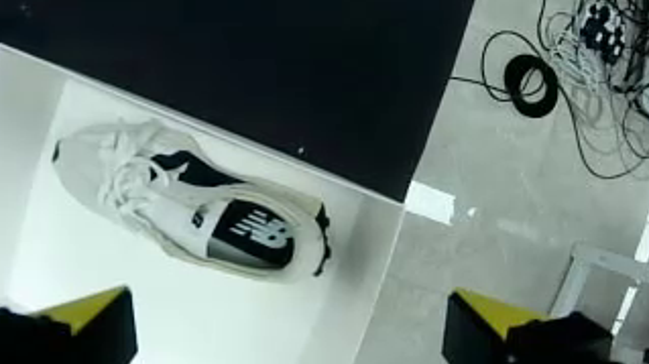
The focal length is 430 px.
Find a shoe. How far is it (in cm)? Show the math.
Position in the image: (143, 175)
Opposite edges: (167, 252), (211, 165)
Span in pixels = √((211 - 167)² + (252 - 165)²) = 97 px
Actual span ≈ 8.8 cm
Distance = focal length × actual span / span in pixels = 430 × 8.8 / 97 = 39.0 cm
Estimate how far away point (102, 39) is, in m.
0.46
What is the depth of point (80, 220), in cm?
44.8
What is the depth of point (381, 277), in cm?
30.1
